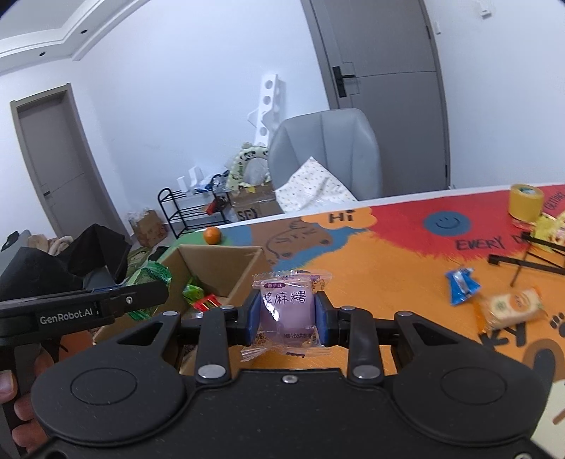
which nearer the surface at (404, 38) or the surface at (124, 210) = surface at (404, 38)
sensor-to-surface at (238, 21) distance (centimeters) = 147
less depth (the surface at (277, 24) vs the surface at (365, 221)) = surface at (365, 221)
